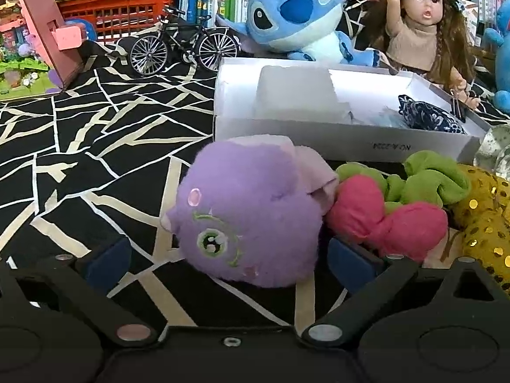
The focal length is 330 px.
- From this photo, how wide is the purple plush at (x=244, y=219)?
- ~74 millimeters
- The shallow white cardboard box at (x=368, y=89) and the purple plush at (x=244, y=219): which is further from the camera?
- The shallow white cardboard box
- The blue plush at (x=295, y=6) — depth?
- ~405 millimeters
